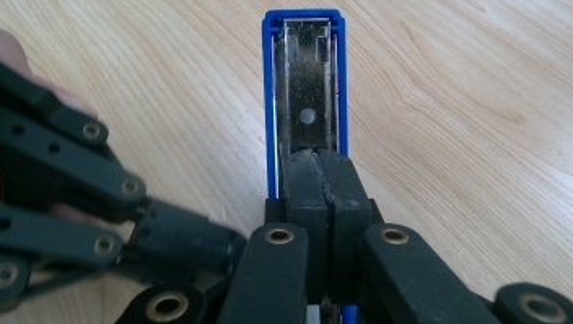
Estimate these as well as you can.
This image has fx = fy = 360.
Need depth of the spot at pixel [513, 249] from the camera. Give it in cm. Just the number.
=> 16.3
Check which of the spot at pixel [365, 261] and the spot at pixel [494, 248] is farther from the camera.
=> spot at pixel [494, 248]
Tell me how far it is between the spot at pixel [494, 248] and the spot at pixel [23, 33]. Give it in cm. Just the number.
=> 29.9
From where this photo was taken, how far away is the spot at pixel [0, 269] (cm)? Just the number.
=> 8.2
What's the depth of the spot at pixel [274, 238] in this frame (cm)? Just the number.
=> 7.0
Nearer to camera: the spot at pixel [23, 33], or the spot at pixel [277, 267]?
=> spot at pixel [277, 267]
